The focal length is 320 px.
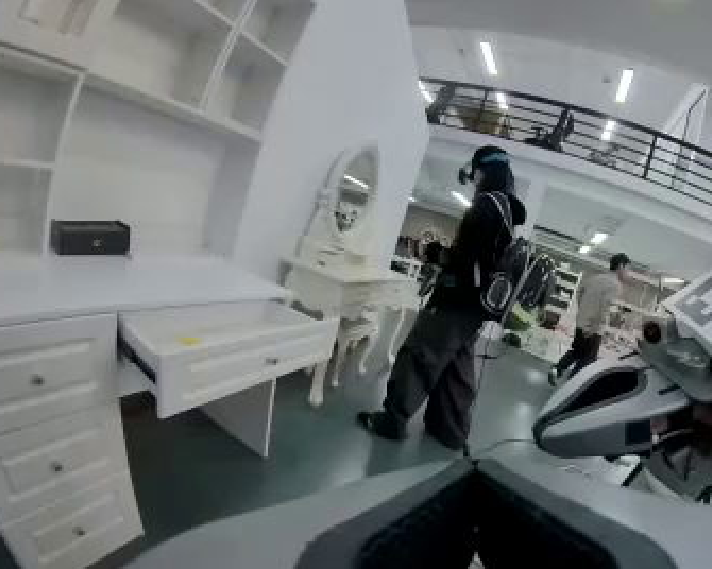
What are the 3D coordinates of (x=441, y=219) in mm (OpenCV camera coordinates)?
(1411, -1140, 5382)

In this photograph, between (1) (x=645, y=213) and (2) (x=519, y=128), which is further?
(2) (x=519, y=128)

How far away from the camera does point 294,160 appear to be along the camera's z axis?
1666 millimetres

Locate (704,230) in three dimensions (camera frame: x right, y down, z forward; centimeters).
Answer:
(380.6, -73.0, 219.0)

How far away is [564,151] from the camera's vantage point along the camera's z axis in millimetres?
3296

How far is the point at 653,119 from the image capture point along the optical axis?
3.67m

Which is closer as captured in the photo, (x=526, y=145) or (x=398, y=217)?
(x=398, y=217)

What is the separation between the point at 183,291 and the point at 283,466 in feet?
2.94

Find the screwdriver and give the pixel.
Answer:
(192, 338)

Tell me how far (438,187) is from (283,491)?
477.9 cm

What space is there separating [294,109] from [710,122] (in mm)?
5351

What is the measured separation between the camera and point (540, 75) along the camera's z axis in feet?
14.70

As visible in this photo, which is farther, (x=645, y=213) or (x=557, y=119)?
(x=557, y=119)

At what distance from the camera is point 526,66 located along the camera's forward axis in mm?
4547

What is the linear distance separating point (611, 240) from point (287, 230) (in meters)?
5.00

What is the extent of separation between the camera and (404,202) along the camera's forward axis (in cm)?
274.1

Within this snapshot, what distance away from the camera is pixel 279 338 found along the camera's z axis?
0.87 meters

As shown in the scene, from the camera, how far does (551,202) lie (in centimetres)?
388.4
